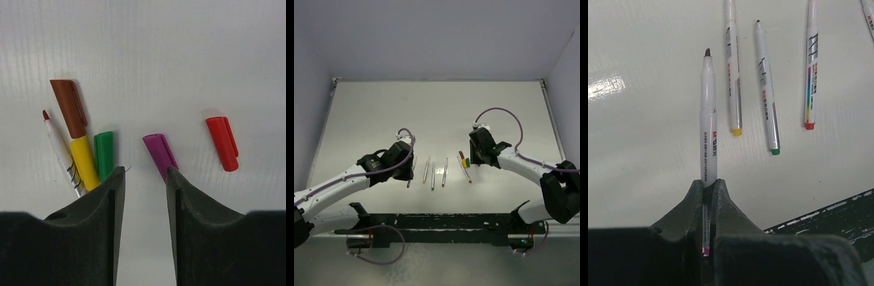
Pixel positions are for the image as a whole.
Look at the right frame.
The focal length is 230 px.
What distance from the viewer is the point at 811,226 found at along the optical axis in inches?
11.61

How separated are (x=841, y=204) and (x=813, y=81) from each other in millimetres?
166

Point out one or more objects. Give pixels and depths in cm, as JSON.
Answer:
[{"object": "worktop", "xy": [619, 149], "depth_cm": 20.7}, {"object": "silver-grey marker pen", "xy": [708, 119], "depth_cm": 12.2}]

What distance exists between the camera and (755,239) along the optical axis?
3.4 centimetres

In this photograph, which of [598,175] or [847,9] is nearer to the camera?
[598,175]

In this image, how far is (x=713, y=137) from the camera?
12.5 cm

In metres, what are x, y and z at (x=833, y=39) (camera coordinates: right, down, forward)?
(0.102, -0.104, 0.235)

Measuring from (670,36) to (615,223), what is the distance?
185 mm

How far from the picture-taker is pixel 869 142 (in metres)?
0.284

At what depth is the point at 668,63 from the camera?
19.9 cm

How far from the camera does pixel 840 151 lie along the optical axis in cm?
27.7

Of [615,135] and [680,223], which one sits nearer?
[680,223]

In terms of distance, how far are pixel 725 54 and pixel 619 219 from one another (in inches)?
7.42

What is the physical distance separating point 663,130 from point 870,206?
0.939 ft

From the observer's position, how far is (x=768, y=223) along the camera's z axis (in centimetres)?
27.7

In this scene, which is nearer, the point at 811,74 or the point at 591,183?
the point at 591,183

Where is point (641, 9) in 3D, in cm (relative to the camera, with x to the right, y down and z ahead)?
(-7.2, -10.7, 18.2)

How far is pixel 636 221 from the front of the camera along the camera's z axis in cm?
23.1
